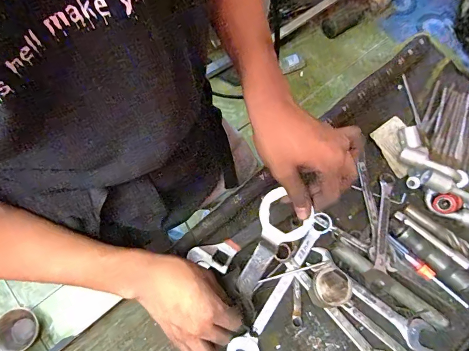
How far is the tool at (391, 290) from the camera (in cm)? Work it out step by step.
Edge pixels: (334, 246), (447, 327)
Actual size across the view ≈ 19.7 cm
Apparent size = √((447 − 334)² + (327 − 246)²) = 139 px
Focal length ≈ 340 px
Distance = focal length × actual size ÷ apparent size = 340 × 19.7 ÷ 139 = 48.2 cm
